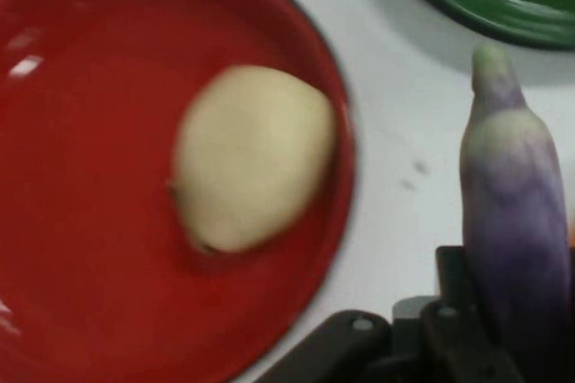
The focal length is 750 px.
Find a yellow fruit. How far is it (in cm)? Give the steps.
Location: (250, 172)
Endpoints: (219, 250), (279, 70)
Apparent span = √((279 − 219)² + (250 − 70)²) = 190 px
True span ≈ 9.2 cm
Depth = focal length × true span / apparent span = 750 × 9.2 / 190 = 36.3 cm
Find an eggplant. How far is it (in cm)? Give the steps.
Location: (516, 214)
Endpoints: (463, 229), (566, 220)
Apparent span = √((566 − 463)² + (229 − 220)²) = 103 px
True span ≈ 2.1 cm
Depth = focal length × true span / apparent span = 750 × 2.1 / 103 = 15.3 cm
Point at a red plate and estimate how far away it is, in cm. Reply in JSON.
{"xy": [61, 104], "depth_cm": 41.9}
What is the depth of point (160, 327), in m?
0.393
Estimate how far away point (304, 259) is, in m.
0.377
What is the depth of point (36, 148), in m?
0.416
